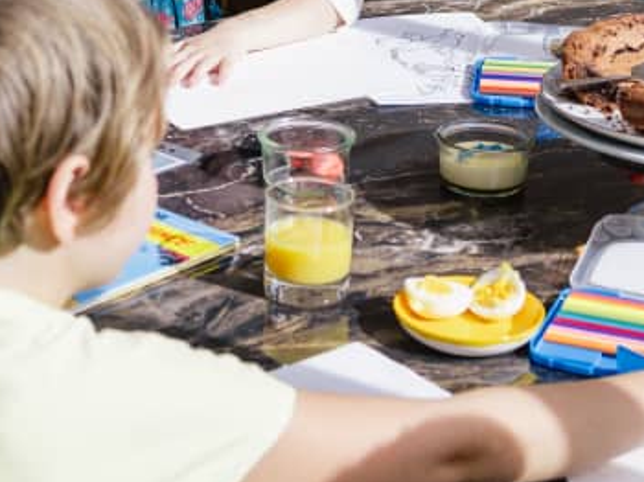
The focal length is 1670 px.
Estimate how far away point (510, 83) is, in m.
1.85
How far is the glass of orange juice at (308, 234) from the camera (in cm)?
139.2
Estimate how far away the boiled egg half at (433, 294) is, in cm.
133.8
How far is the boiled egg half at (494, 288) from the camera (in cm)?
133.8
